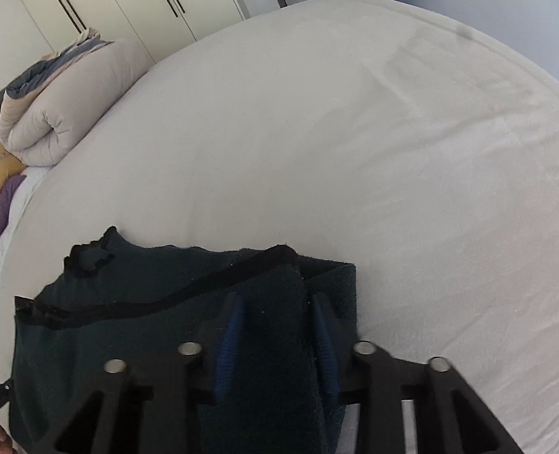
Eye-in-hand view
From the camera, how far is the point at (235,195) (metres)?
Approximately 0.222 metres.
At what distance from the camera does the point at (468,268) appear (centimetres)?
Approximately 12.6 centimetres.
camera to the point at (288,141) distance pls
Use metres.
Approximately 0.236 metres.
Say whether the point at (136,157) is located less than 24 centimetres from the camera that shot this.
No.
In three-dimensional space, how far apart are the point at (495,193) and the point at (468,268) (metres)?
Approximately 0.067 metres.
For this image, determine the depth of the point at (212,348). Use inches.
Approximately 3.1 inches.
